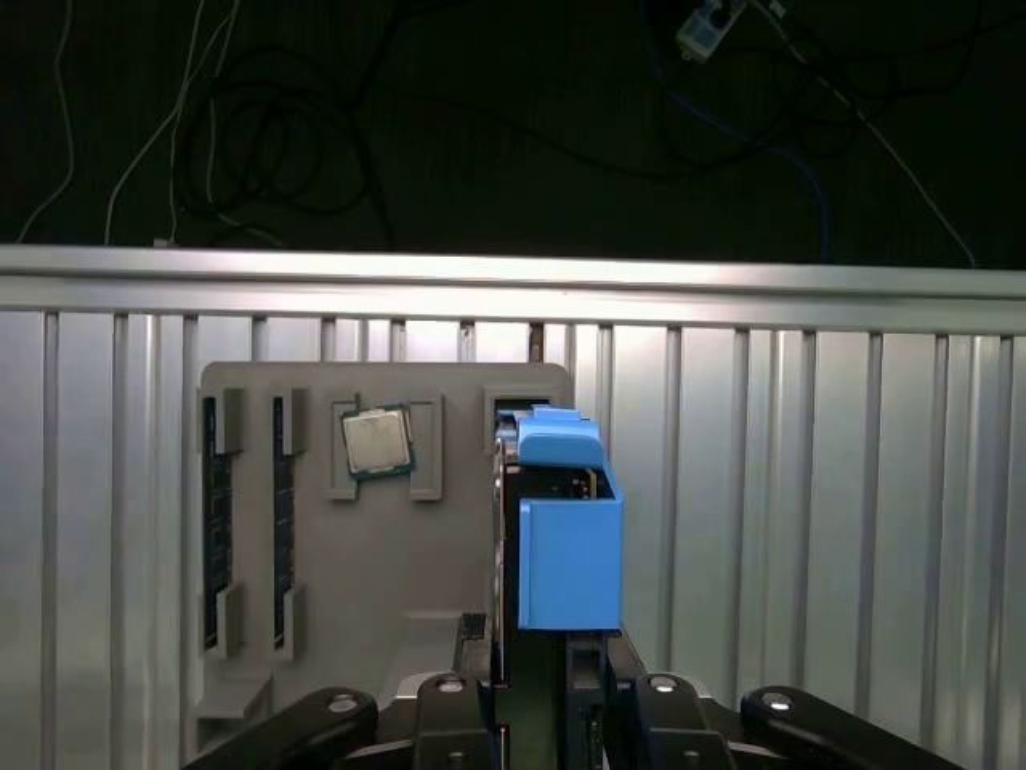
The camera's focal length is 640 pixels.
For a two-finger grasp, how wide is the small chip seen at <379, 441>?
3.5 cm.

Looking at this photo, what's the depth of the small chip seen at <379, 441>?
34.3 cm.

